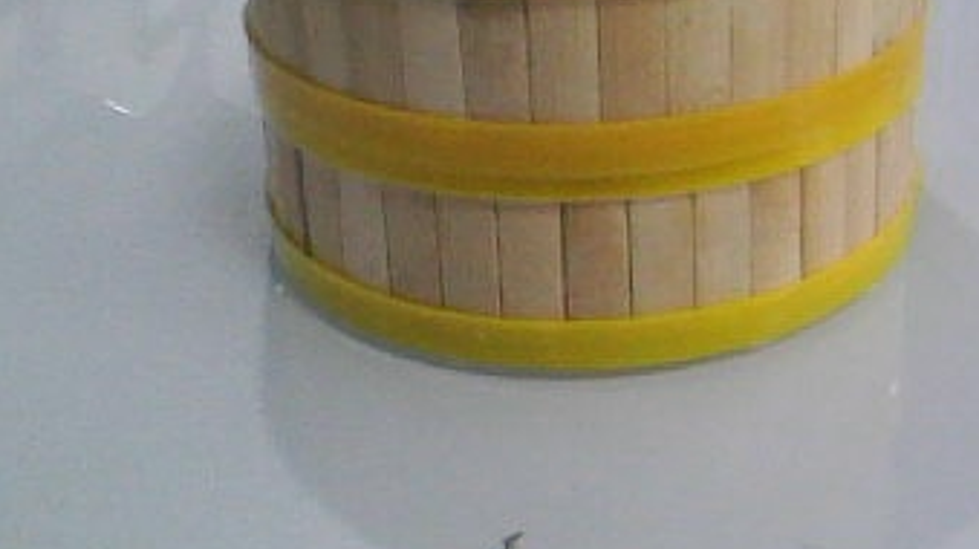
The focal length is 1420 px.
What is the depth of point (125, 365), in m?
0.411
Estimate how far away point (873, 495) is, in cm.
35.8
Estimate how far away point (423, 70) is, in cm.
37.1
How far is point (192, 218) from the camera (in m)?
0.494
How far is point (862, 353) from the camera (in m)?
0.414
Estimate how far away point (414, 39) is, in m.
0.368
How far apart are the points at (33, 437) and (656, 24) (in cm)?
20.0
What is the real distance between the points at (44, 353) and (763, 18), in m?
0.234
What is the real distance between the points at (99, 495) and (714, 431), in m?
0.158
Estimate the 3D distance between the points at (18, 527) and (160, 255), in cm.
13.4
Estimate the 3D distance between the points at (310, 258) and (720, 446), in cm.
13.9
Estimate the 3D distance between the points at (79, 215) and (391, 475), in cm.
19.7
